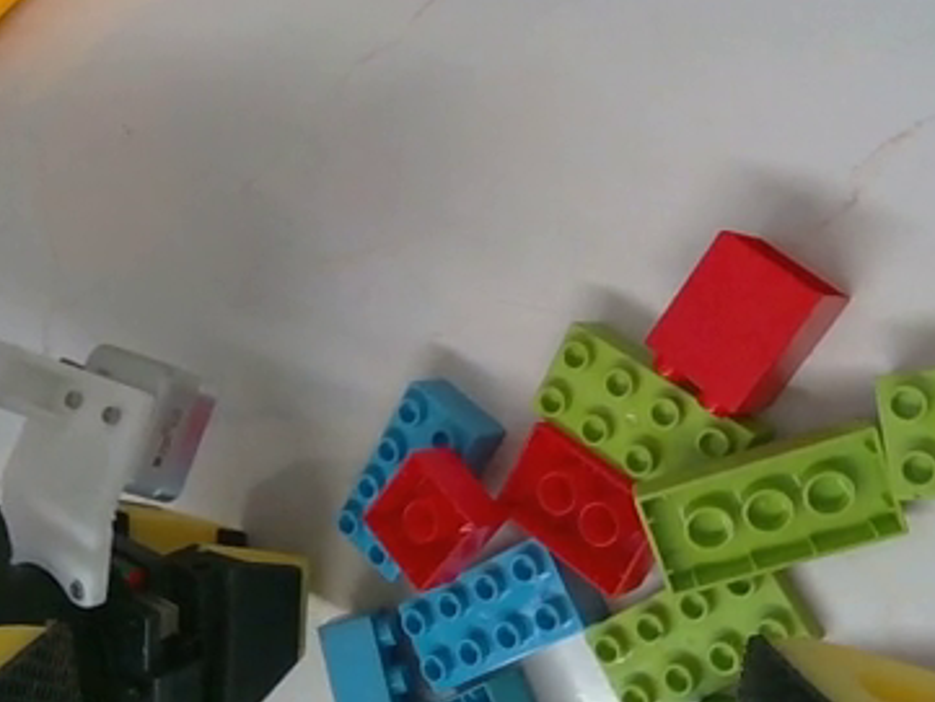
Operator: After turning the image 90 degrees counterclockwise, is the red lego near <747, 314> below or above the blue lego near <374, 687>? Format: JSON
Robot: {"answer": "above"}
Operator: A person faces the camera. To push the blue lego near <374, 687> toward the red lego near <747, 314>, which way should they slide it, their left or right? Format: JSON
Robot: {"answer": "left"}
